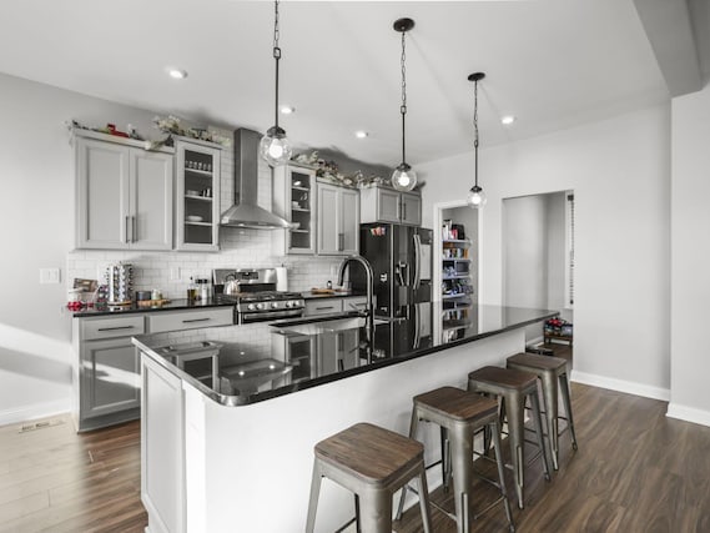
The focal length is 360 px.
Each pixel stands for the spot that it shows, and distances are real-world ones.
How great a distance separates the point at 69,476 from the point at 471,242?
20.5 ft

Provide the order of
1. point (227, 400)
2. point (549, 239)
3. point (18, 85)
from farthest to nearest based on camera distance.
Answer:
1. point (549, 239)
2. point (18, 85)
3. point (227, 400)

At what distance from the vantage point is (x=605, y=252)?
4.04 metres

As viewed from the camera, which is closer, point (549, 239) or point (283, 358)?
point (283, 358)

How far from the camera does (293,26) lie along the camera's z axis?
2342 millimetres

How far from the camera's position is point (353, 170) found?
561cm

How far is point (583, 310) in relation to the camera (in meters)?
4.18

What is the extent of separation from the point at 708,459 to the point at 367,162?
4822mm

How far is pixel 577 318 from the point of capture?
4.21m

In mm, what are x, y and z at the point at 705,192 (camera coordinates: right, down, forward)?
(2921, -616, 3122)

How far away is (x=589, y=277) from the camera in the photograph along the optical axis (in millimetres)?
4136

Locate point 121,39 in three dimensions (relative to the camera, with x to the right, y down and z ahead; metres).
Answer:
(-1.63, -1.58, 2.39)

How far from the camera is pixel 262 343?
1.59 metres

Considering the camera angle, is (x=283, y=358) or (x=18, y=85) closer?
(x=283, y=358)

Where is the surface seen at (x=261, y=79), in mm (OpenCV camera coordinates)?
(-803, -1592, 2987)

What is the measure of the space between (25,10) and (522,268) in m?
6.19

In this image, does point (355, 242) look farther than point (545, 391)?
Yes

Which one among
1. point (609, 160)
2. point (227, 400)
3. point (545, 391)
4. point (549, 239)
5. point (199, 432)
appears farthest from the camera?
point (549, 239)

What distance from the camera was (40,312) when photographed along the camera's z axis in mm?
2935

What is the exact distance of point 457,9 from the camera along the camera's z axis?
7.28 feet

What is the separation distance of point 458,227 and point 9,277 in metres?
5.99

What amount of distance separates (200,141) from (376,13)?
85.0 inches

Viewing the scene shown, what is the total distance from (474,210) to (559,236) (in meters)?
1.47
